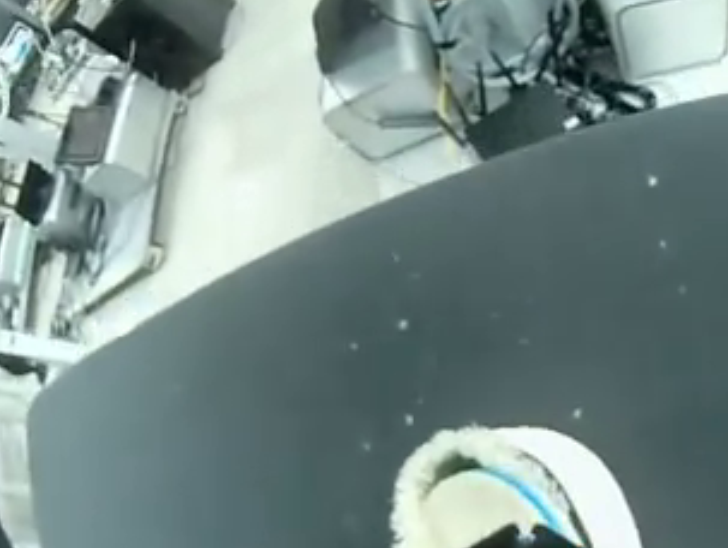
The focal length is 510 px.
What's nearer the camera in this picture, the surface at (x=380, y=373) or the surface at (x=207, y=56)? The surface at (x=380, y=373).
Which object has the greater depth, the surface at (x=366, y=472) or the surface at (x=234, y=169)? The surface at (x=234, y=169).
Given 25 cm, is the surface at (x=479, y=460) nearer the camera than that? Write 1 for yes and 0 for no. 1
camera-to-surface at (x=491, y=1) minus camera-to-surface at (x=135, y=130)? -84.1 cm.
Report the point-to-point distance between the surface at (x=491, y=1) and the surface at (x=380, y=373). 89.6 cm.
